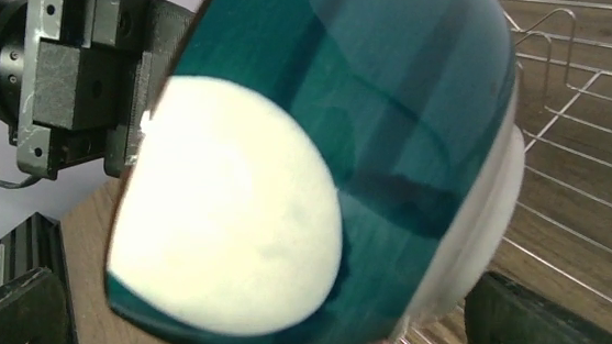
Would you say the bowl near (348, 98) is left or right of the gripper? -> Right
